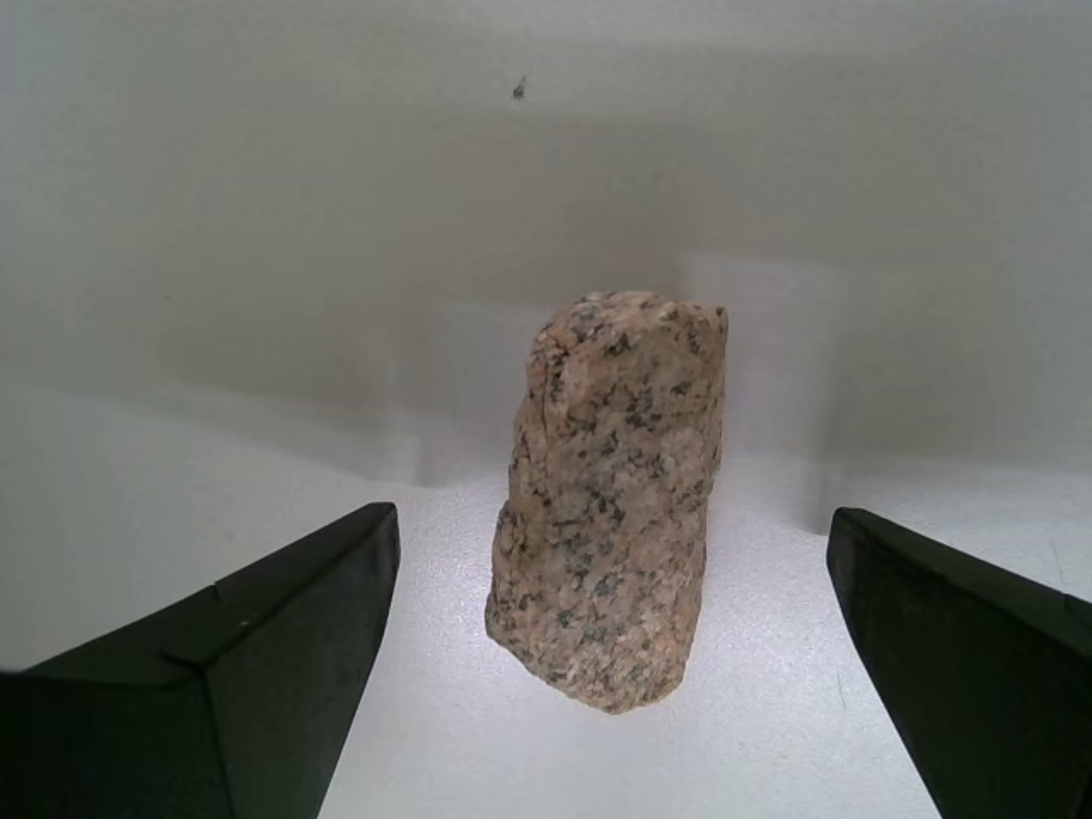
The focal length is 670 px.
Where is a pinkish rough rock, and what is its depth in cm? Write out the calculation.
Position in the image: (592, 601)
Opposite edges: (580, 700), (634, 292)
Apparent size = √((634 − 580)² + (700 − 292)²) = 412 px
Real size ≈ 5.5 cm
Depth = focal length × real size / apparent size = 670 × 5.5 / 412 = 8.9 cm
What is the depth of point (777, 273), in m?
0.10
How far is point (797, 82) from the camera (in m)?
0.10
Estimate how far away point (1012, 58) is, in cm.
9.4
